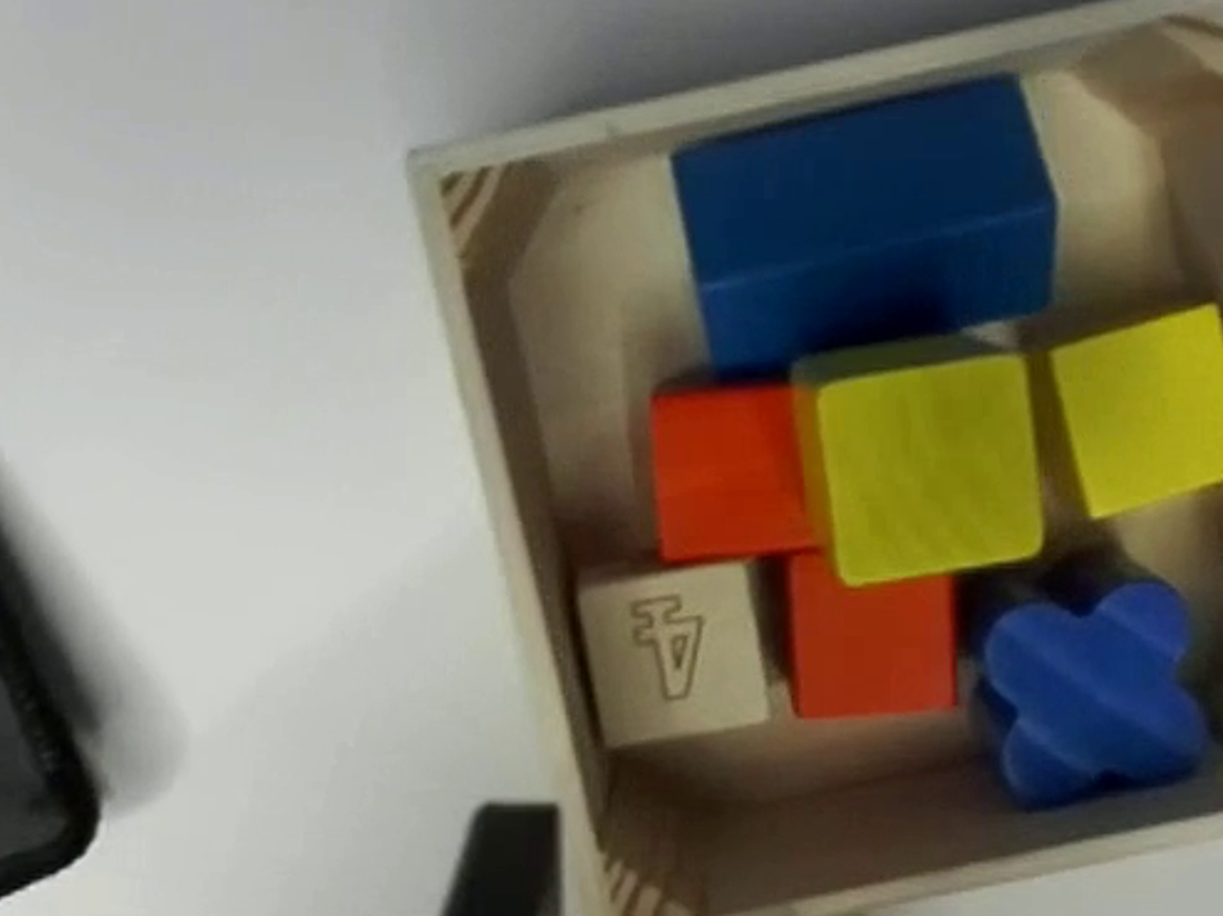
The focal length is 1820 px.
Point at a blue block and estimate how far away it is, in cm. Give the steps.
Position in the image: (867, 212)
Edges: (692, 268), (1050, 188)
Size in pixels = √((1050 - 692)² + (268 - 188)²) = 367 px
Real size ≈ 6.0 cm
Depth = focal length × real size / size in pixels = 1820 × 6.0 / 367 = 29.8 cm
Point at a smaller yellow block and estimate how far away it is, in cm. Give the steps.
Position in the image: (1142, 378)
Edges: (1119, 329), (1166, 497)
Size in pixels = √((1166 - 1119)² + (497 - 329)²) = 174 px
Real size ≈ 3.0 cm
Depth = focal length × real size / size in pixels = 1820 × 3.0 / 174 = 31.4 cm
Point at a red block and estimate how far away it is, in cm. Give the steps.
Position in the image: (876, 634)
Edges: (790, 634), (953, 634)
Size in pixels = 953 - 790 = 163 px
Real size ≈ 2.9 cm
Depth = focal length × real size / size in pixels = 1820 × 2.9 / 163 = 32.4 cm
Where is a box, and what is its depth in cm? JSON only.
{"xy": [767, 825], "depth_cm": 33.6}
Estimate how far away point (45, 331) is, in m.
0.343
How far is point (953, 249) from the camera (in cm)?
30.2
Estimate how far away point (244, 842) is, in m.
0.365
